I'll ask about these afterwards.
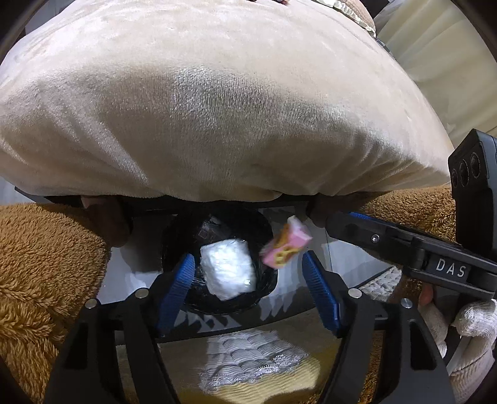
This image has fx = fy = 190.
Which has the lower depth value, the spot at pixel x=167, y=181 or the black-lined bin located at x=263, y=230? Looking at the spot at pixel x=167, y=181 and the black-lined bin located at x=263, y=230, what sits nearer the lens is the spot at pixel x=167, y=181.
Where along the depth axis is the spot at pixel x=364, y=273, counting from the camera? Seen from the camera, the spot at pixel x=364, y=273 lies at a depth of 657 millimetres.
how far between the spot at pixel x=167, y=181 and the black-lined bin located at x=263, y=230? A straight line from the spot at pixel x=167, y=181 to the black-lined bin located at x=263, y=230 would be 307 millimetres long.
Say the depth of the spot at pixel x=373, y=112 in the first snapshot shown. The depth of the spot at pixel x=373, y=112 in the first snapshot shown is 141 millimetres.
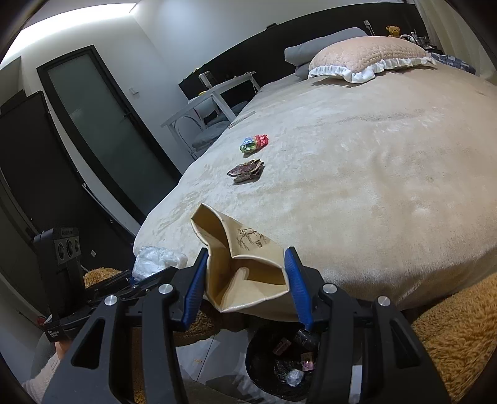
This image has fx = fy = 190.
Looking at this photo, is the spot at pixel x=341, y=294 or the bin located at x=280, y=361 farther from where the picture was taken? Ranking the spot at pixel x=341, y=294 and the bin located at x=280, y=361 by depth, the farther comes out as the bin located at x=280, y=361.
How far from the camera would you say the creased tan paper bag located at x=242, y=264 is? The creased tan paper bag located at x=242, y=264 is at a depth of 128 millimetres.
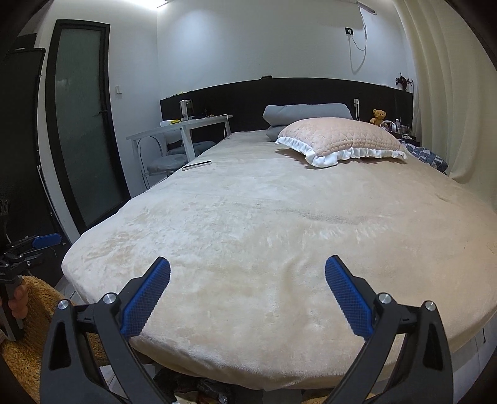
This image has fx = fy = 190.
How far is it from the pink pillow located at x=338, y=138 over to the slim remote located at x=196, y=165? The pink pillow located at x=338, y=138 and the slim remote located at x=196, y=165 sit about 644 millimetres from each other.
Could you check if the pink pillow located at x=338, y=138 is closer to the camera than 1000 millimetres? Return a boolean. True
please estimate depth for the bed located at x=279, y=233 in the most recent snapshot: From where the picture was taken, the bed located at x=279, y=233 in the most recent snapshot is about 365 millimetres away.
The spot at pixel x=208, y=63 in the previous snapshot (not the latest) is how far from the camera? Measured from the camera, the spot at pixel x=208, y=63 in the previous snapshot (not the latest) is 1696 millimetres away.
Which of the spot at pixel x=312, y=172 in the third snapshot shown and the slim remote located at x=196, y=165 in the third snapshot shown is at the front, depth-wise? Between the slim remote located at x=196, y=165 in the third snapshot shown and the spot at pixel x=312, y=172 in the third snapshot shown, the nearer to the camera turns out to be the spot at pixel x=312, y=172 in the third snapshot shown.
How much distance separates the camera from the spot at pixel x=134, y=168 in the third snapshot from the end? The depth of the spot at pixel x=134, y=168 in the third snapshot from the end is 119 millimetres.
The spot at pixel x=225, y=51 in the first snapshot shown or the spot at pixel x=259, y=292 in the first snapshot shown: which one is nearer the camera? In the comparison between the spot at pixel x=225, y=51 in the first snapshot shown and the spot at pixel x=259, y=292 in the first snapshot shown, the closer to the camera is the spot at pixel x=225, y=51 in the first snapshot shown.
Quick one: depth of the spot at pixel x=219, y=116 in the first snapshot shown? Measured from the camera, the spot at pixel x=219, y=116 in the first snapshot shown is 101 millimetres away.
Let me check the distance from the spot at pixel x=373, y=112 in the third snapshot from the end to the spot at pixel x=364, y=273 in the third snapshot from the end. The direct distance between the spot at pixel x=373, y=112 in the third snapshot from the end and the spot at pixel x=364, y=273 in the third snapshot from the end works out to 723 millimetres.
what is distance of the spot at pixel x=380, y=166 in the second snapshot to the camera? The estimated depth of the spot at pixel x=380, y=166 in the second snapshot from the camera is 216 millimetres.
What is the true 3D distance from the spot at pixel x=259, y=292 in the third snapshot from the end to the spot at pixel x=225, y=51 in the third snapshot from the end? The actual distance between the spot at pixel x=259, y=292 in the third snapshot from the end and the spot at pixel x=225, y=51 in the third snapshot from the end is close to 396 millimetres.
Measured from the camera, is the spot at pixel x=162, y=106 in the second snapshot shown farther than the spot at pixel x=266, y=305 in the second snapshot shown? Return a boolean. True
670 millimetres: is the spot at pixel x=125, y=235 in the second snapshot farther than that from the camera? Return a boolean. True
